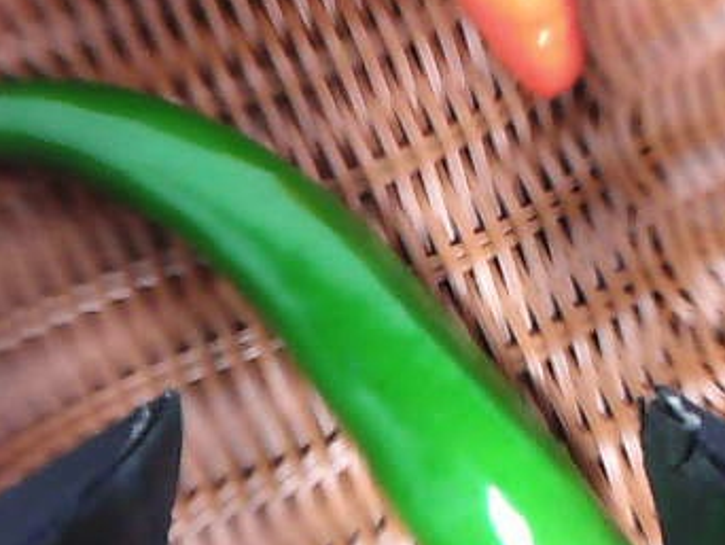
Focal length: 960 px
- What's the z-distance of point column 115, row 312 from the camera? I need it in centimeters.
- 18.3 centimeters.
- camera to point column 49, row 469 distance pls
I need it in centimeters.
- 10.9 centimeters.
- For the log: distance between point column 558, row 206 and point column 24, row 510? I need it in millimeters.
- 121 millimeters.
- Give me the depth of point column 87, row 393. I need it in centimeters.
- 18.2 centimeters.
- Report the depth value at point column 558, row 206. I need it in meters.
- 0.189 meters.
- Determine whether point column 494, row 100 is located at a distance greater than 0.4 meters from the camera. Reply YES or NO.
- NO.
